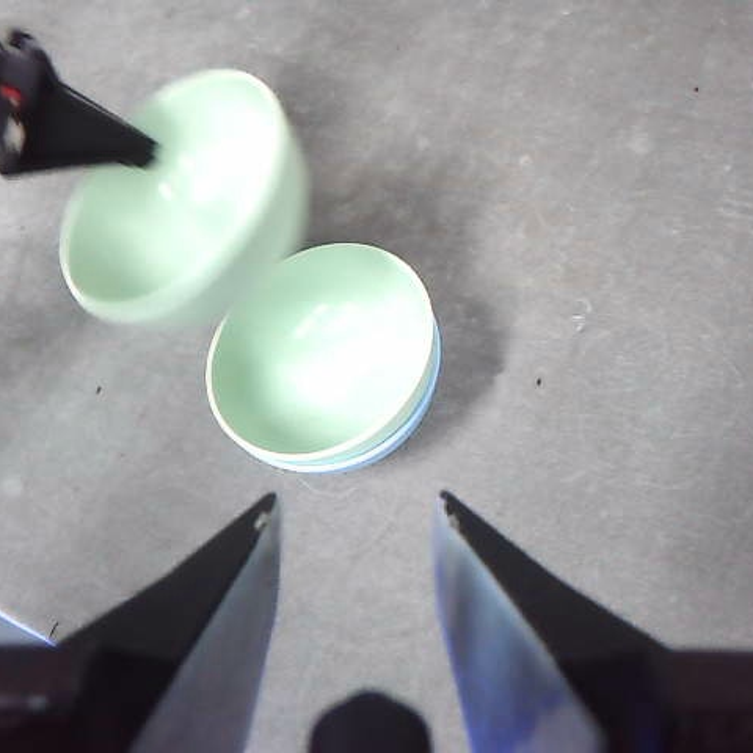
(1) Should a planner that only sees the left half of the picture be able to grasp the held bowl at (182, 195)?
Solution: yes
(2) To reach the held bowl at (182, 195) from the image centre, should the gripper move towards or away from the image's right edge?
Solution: away from
